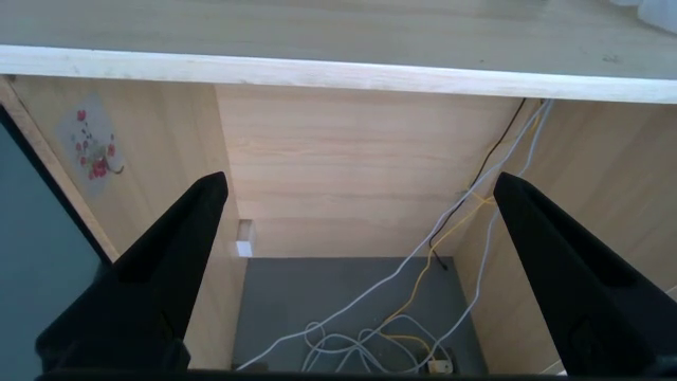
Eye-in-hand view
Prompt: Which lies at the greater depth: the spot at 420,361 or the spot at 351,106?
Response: spot at 420,361

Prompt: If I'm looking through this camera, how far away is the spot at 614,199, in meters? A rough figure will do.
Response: 0.74

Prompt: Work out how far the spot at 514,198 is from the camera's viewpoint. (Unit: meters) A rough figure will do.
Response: 0.16

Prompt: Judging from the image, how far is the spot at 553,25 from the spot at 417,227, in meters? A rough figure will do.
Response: 1.00

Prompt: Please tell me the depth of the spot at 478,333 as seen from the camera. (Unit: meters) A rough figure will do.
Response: 1.25

